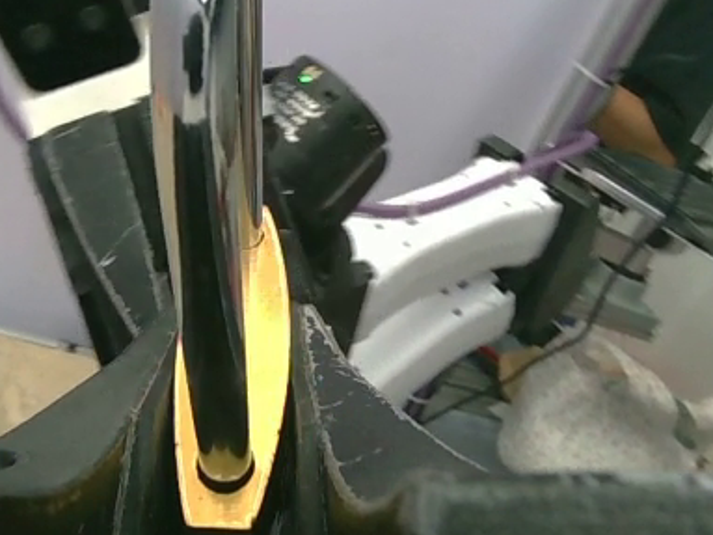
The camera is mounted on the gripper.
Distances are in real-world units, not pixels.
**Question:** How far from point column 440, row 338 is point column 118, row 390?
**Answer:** About 41.9 centimeters.

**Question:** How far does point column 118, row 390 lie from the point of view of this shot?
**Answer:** Approximately 9.7 centimeters.

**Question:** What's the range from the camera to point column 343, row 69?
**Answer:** 64.8 centimeters.

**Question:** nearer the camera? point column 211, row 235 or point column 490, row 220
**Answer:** Point column 211, row 235 is the nearer one.

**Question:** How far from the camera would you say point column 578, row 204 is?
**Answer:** 49.7 centimeters.

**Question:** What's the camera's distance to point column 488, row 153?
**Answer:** It's roughly 51.4 centimeters from the lens.

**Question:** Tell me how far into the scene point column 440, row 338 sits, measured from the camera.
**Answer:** Depth: 50.5 centimeters.

